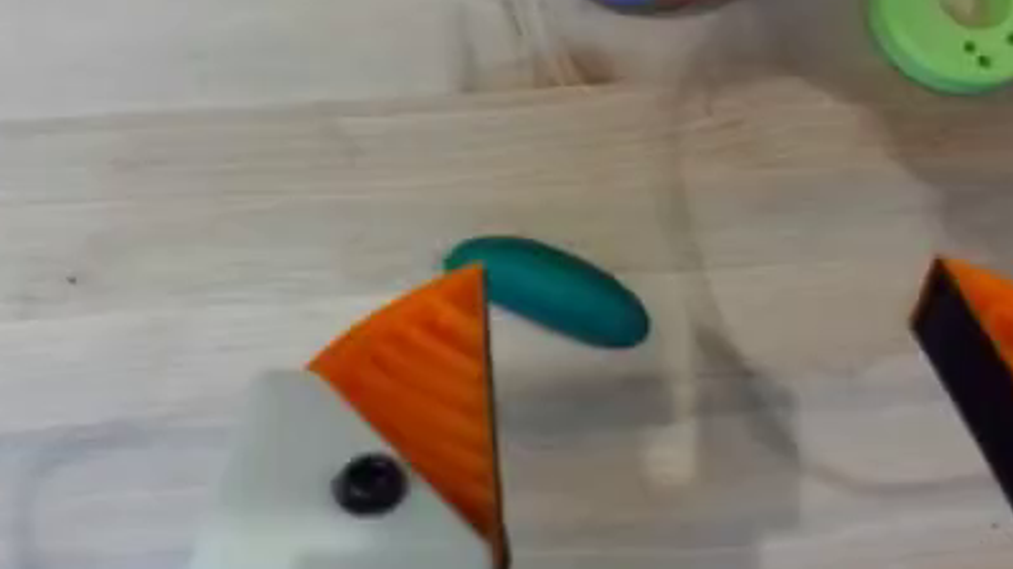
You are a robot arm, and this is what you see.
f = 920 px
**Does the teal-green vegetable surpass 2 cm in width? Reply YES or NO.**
YES.

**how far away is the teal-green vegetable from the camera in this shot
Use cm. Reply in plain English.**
It's roughly 38.6 cm from the lens.

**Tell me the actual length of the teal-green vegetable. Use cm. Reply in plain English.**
Maybe 9.0 cm.

